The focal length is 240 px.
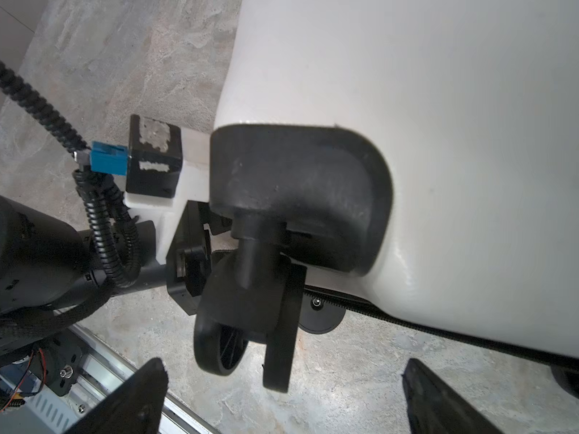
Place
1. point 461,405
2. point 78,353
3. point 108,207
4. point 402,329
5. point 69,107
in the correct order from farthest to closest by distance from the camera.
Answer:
point 69,107
point 78,353
point 402,329
point 108,207
point 461,405

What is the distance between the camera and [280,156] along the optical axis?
6.9cm

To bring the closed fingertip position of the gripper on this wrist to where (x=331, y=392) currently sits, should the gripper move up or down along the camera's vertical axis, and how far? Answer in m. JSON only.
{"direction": "down", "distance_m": 0.128}

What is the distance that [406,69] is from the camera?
0.069 meters

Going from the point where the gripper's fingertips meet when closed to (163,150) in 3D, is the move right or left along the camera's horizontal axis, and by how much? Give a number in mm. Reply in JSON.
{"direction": "left", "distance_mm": 60}

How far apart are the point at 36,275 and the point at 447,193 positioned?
0.200 metres

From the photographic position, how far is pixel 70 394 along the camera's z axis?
310mm

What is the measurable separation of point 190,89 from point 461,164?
0.374 meters

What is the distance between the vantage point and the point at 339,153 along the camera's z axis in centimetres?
6.6

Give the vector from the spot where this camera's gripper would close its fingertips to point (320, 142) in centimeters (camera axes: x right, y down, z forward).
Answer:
(1.3, -7.5, -2.3)

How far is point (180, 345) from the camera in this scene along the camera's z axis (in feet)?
0.980

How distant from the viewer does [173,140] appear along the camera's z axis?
131 millimetres

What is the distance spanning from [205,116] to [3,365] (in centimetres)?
39.9

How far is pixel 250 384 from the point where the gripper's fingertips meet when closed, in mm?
233

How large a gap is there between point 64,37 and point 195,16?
24.4 centimetres

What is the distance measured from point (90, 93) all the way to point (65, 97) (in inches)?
1.93

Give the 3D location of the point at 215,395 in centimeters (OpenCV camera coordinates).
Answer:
(-9.1, 20.6, 28.3)

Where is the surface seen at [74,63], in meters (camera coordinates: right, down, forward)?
(-0.352, -0.235, 0.398)

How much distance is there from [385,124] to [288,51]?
0.033 metres

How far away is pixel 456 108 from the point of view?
0.067 meters

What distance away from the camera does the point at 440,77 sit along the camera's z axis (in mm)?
68

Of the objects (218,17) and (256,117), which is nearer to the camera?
(256,117)

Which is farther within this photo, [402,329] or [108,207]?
[402,329]

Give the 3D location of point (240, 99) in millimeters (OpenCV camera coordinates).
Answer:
(-15, -32, 73)

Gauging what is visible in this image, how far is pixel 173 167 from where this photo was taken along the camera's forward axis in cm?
12.8

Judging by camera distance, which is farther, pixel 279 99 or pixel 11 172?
pixel 11 172

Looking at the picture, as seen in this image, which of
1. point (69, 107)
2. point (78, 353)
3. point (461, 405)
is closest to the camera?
point (461, 405)
